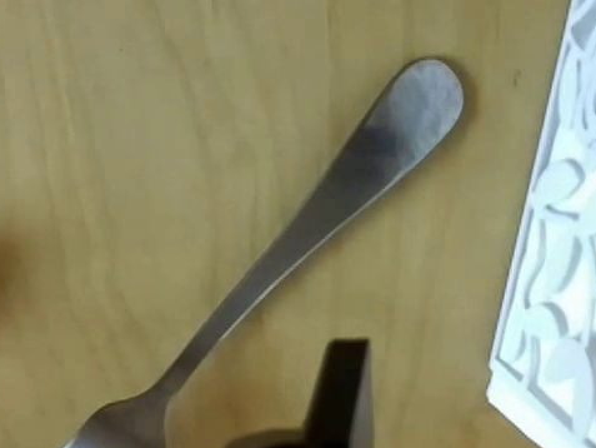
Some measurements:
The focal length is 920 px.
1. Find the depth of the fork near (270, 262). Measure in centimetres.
I'd estimate 29.0 centimetres.
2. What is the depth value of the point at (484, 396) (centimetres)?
About 31.5 centimetres from the camera.
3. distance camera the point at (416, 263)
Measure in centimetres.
29.9 centimetres or so.
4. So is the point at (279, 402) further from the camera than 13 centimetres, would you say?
yes
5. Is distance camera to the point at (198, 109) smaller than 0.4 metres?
yes
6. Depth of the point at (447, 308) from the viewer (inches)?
Maybe 12.0 inches.
